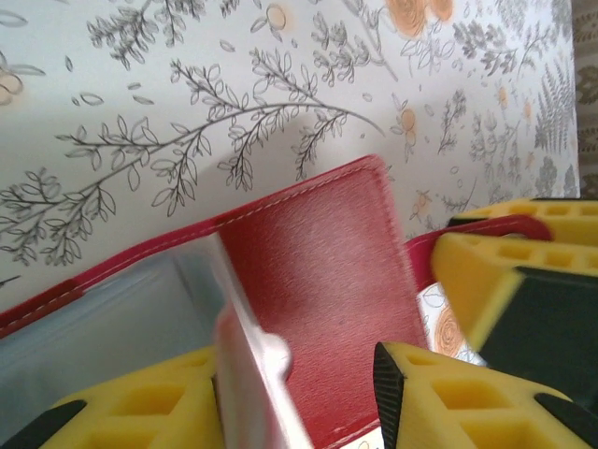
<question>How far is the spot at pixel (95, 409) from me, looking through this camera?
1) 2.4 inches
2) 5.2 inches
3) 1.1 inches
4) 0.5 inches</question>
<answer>1) 2.4 inches</answer>
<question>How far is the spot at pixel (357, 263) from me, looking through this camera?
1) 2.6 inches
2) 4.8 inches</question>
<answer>2) 4.8 inches</answer>
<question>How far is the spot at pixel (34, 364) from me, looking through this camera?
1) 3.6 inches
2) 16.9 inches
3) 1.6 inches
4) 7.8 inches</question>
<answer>1) 3.6 inches</answer>
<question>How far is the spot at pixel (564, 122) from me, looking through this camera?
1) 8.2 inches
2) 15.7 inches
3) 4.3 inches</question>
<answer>2) 15.7 inches</answer>
